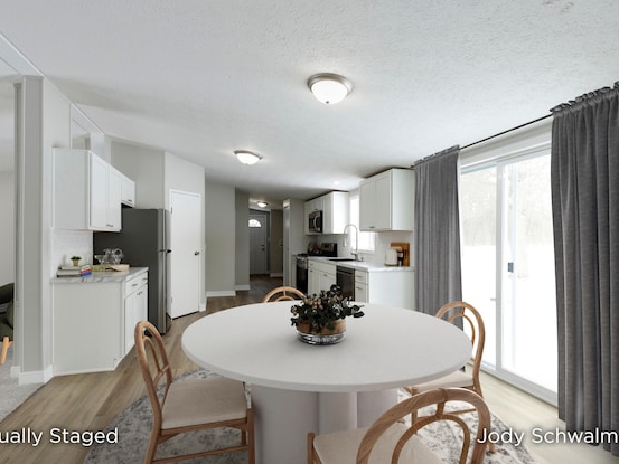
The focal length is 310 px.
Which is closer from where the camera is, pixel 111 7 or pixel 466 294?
pixel 111 7

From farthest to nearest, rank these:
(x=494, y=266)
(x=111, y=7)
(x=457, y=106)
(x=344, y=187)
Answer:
(x=344, y=187) → (x=494, y=266) → (x=457, y=106) → (x=111, y=7)

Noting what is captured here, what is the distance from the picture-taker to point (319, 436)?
1218 mm

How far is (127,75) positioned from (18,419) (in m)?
2.54

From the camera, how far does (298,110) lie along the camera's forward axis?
2.66 metres

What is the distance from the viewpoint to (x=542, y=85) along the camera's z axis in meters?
2.03

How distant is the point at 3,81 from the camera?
238cm

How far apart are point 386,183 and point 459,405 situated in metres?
2.58

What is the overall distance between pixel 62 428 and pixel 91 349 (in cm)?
92

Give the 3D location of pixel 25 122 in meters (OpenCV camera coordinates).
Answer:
(-2.32, -0.89, 2.42)

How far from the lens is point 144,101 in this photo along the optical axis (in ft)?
9.04

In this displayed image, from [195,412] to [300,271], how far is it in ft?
16.6

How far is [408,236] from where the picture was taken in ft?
14.1

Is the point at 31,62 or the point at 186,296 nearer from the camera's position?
the point at 31,62

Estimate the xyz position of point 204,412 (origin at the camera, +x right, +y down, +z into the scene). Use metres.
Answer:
(-0.48, 0.82, 1.40)

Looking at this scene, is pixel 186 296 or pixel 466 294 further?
pixel 186 296

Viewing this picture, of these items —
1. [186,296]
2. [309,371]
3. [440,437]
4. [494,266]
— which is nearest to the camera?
[309,371]

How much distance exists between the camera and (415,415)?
49.3 inches

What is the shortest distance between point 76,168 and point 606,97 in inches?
156

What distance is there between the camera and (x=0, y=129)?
10.6ft

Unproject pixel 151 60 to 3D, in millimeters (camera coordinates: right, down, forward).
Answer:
(-1073, -1158, 2064)

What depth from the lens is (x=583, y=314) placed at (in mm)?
2117

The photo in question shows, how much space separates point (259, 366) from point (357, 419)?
757mm
